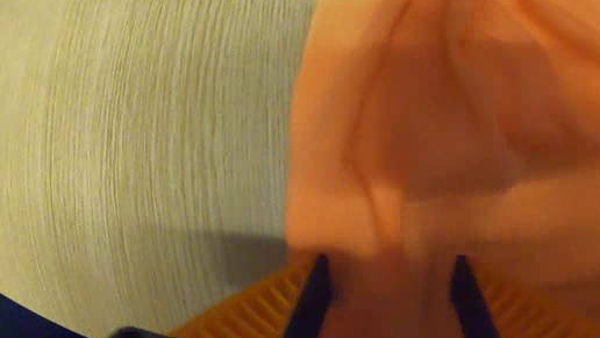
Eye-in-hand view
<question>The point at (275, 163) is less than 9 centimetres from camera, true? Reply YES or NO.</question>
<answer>NO</answer>
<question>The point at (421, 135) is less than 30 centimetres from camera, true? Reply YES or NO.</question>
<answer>YES</answer>
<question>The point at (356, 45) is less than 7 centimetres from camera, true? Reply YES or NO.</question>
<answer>NO</answer>
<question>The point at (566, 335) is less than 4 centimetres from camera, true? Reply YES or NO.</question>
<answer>NO</answer>
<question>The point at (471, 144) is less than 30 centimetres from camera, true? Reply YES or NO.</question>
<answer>YES</answer>
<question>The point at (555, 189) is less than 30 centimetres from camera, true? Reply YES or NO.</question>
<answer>YES</answer>
